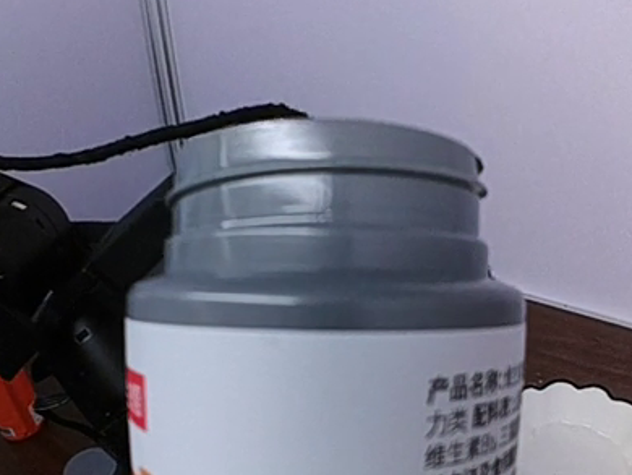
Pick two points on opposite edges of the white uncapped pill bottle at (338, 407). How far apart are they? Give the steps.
Real span ≈ 4.8 cm
Endpoints: (128, 407), (519, 407)
Apparent span = 519 − 128 = 391 px
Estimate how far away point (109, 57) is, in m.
0.788
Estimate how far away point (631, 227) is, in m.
0.540
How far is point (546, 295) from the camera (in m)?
0.643
